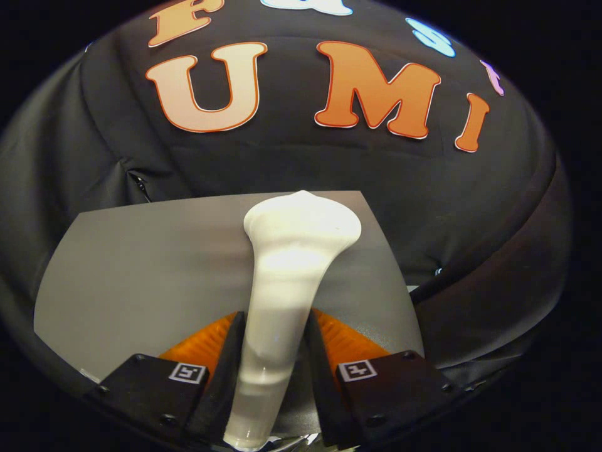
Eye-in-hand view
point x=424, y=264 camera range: 883 millimeters
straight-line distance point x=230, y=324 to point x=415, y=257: 949 millimeters
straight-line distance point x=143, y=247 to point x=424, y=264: 1081 millimeters
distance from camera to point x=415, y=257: 852 millimeters
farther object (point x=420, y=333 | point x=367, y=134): Point x=367, y=134
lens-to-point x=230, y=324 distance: 112 millimeters
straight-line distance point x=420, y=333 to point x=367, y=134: 546 millimeters
